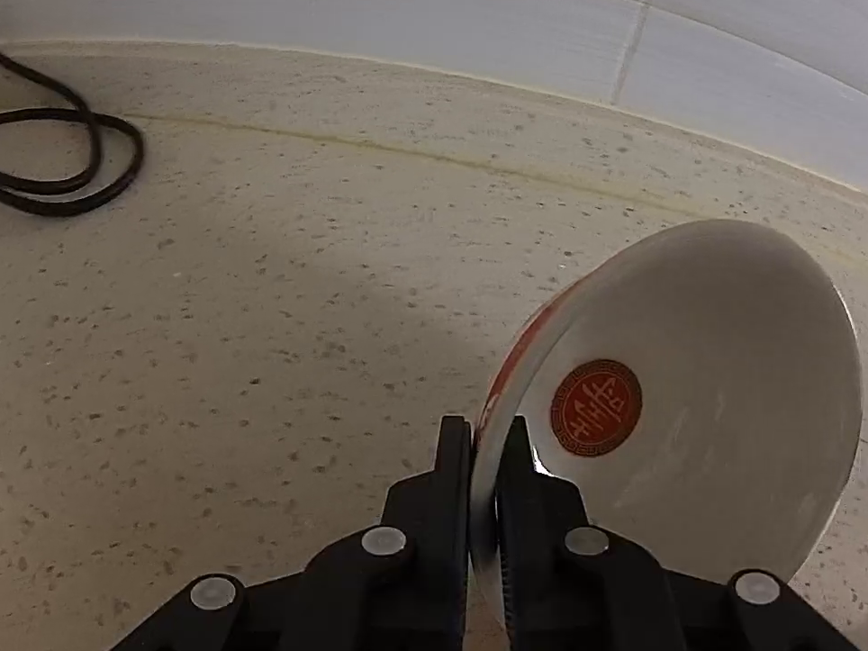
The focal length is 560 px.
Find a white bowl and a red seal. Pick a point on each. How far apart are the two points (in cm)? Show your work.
White bowl: pixel (699, 371), depth ~ 13.0 cm
Red seal: pixel (599, 399), depth ~ 13.7 cm
Gap across the image ~ 2.5 cm
Depth gap = 13.7 - 13.0 = 0.7 cm
Distance = sqrt(gap across the image**2 + depth gap**2) = sqrt(2.5**2 + 0.7**2) = 2.6 cm
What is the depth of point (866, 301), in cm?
24.7
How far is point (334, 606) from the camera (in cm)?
6.3
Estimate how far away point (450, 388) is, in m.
0.173
